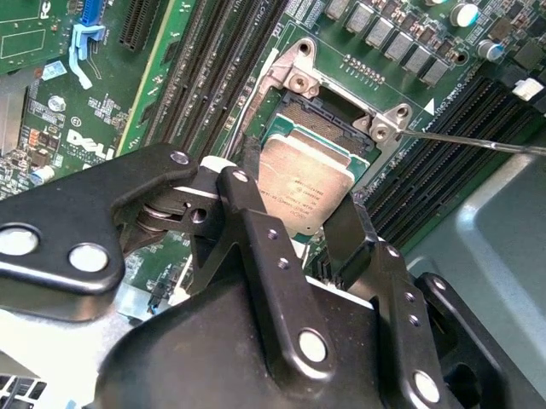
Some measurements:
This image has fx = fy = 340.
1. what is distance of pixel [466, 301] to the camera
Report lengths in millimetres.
160
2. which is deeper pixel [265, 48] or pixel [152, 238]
pixel [265, 48]
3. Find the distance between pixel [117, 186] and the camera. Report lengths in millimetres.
78
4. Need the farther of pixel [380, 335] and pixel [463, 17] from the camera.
pixel [463, 17]
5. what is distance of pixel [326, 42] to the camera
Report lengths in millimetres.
147
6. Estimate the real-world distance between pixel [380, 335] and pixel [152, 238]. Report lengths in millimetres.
68
